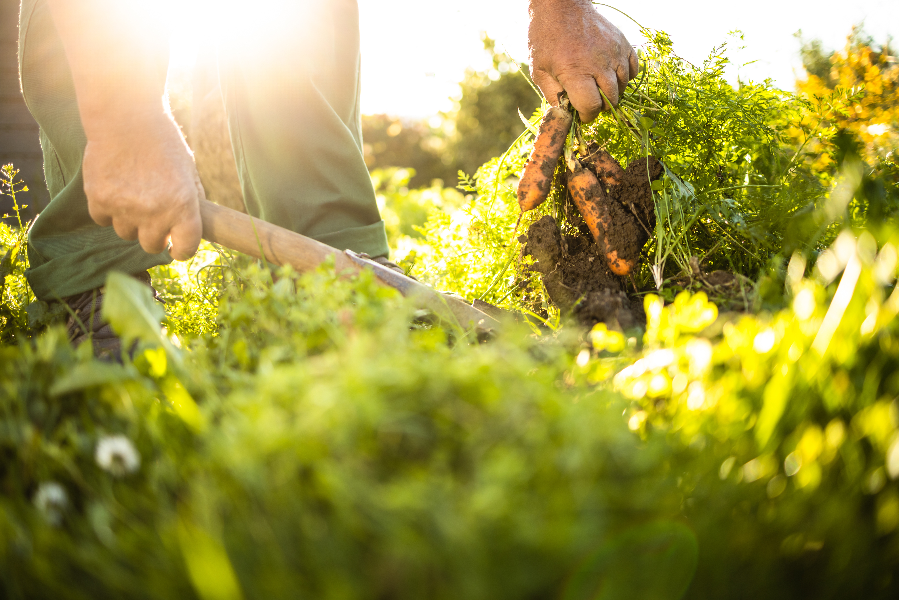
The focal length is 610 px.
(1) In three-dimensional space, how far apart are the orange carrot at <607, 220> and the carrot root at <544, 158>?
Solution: 0.09 m
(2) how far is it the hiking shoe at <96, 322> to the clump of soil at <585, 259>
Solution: Just about 0.52 m.
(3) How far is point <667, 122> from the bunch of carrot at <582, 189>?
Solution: About 0.13 m.
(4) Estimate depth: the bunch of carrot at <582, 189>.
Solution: Approximately 0.61 m.
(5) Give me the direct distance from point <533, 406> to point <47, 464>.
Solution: Roughly 0.25 m in a straight line.
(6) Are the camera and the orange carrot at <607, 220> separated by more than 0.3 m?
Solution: Yes
